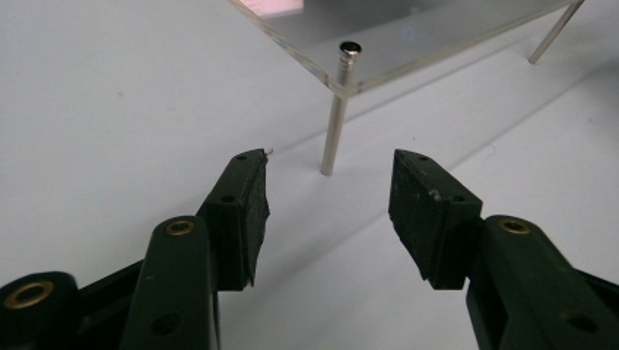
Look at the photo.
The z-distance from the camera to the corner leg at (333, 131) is 15 cm.
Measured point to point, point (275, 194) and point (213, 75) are 8 cm apart.
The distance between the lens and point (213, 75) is 18 cm.
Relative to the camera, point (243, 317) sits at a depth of 12 cm.
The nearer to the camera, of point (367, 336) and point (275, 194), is point (367, 336).
